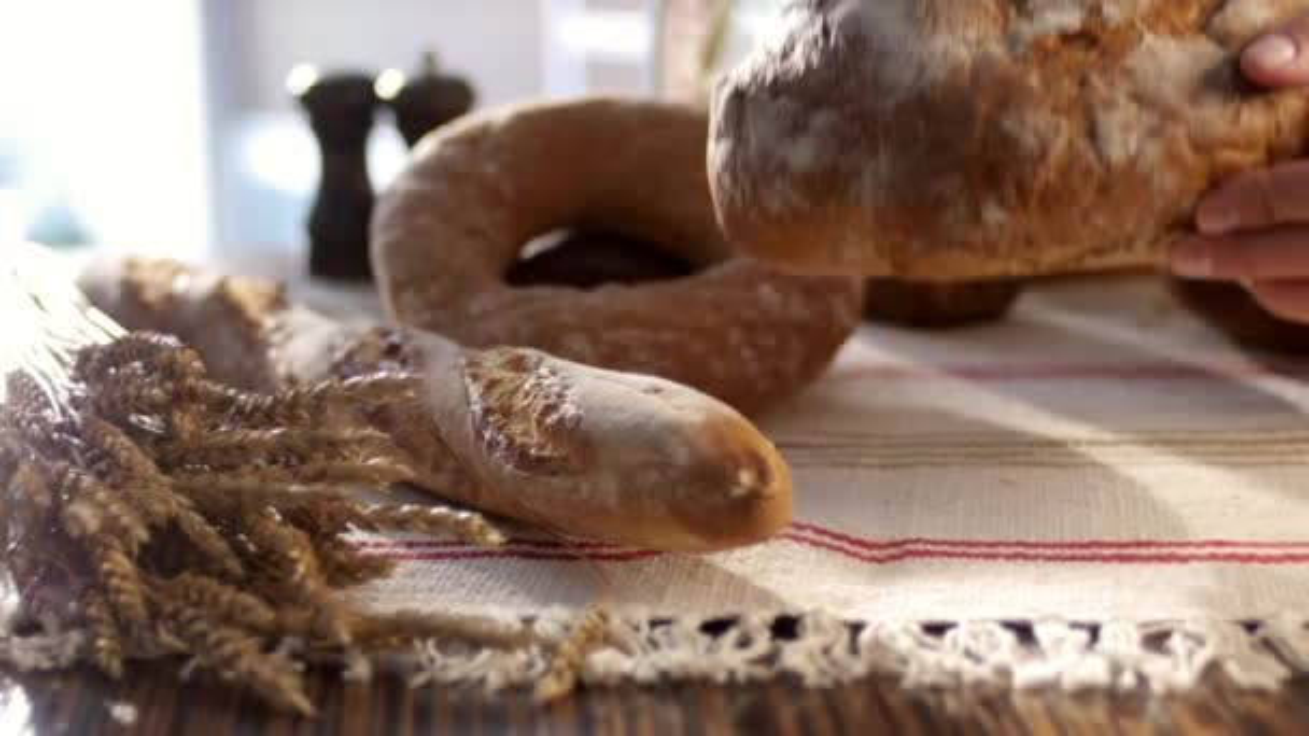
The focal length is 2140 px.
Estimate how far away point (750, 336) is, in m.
1.114
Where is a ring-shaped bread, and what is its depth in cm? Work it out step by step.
Location: (597, 194)
Endpoints: (395, 181), (847, 336)
Size in pixels = √((847 - 395)² + (336 - 181)²) = 478 px
Actual size ≈ 26.2 cm
Distance = focal length · actual size / size in pixels = 2140 · 26.2 / 478 = 117.3 cm
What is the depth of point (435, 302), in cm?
114.9
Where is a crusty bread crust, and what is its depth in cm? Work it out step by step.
Location: (487, 414)
Endpoints: (80, 278), (791, 517)
Size in pixels = √((791 - 80)² + (517 - 278)²) = 750 px
Actual size ≈ 32.9 cm
Distance = focal length · actual size / size in pixels = 2140 · 32.9 / 750 = 93.9 cm
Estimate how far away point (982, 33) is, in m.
0.943
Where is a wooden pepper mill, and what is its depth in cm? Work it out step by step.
Location: (341, 175)
Endpoints: (341, 74), (341, 278)
Size in pixels = 278 - 74 = 204 px
Actual size ≈ 14.4 cm
Distance = focal length · actual size / size in pixels = 2140 · 14.4 / 204 = 151.1 cm
